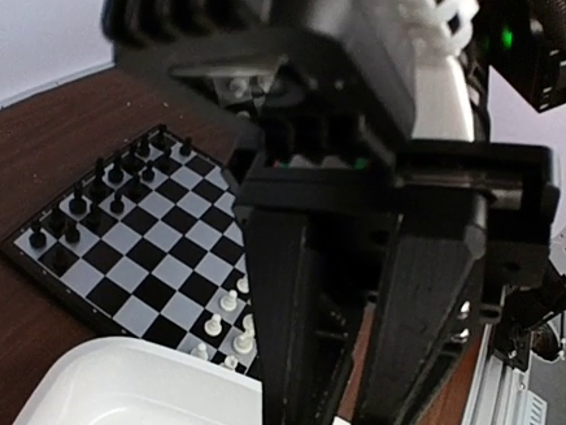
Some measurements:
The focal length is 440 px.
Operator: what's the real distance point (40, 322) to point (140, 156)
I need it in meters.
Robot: 0.240
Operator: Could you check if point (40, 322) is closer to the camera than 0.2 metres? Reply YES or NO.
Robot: NO
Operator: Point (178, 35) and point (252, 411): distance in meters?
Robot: 0.317
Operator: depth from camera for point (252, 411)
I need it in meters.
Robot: 0.313
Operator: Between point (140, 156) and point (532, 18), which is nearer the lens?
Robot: point (532, 18)
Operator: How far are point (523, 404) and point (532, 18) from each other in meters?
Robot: 0.508
